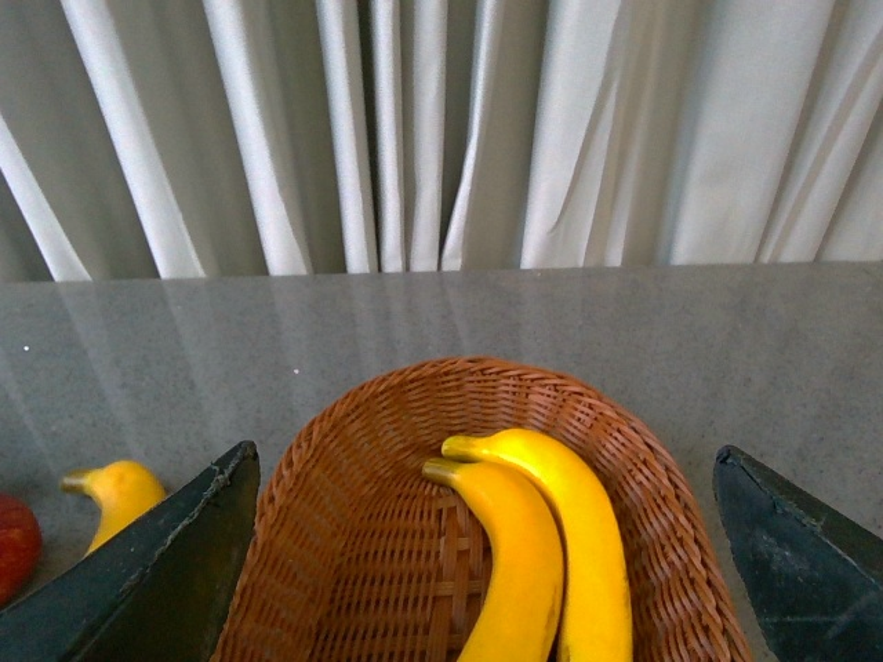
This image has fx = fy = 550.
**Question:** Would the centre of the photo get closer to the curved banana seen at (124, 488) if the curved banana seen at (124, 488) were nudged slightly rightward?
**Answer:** Yes

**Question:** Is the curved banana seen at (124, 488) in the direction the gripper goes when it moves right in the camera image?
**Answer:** No

